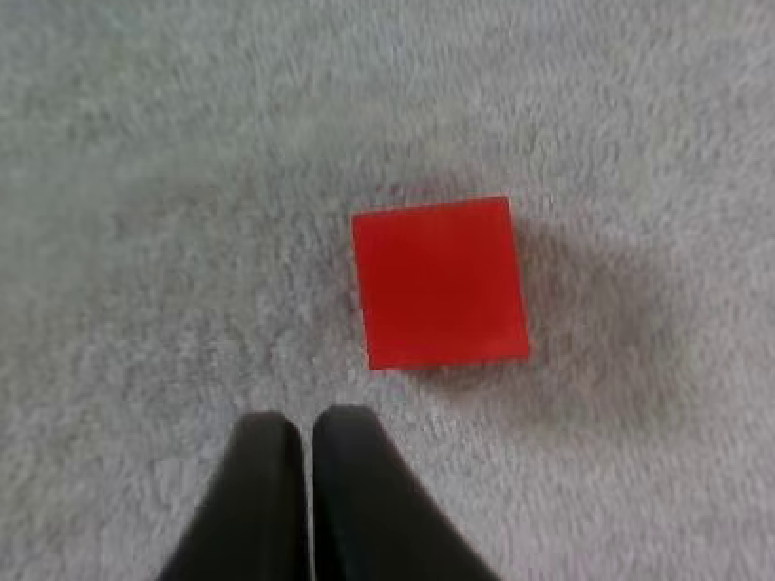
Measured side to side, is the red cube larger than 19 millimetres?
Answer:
yep
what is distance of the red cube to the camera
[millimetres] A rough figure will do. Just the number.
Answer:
279
